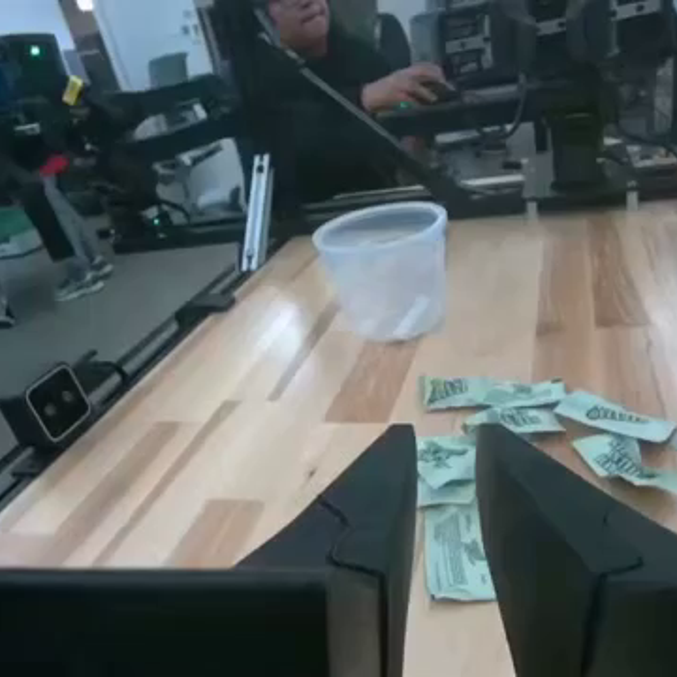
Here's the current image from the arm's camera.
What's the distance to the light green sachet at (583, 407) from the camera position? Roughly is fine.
357 millimeters
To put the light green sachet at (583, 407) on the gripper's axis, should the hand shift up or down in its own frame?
down
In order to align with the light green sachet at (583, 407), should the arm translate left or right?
right
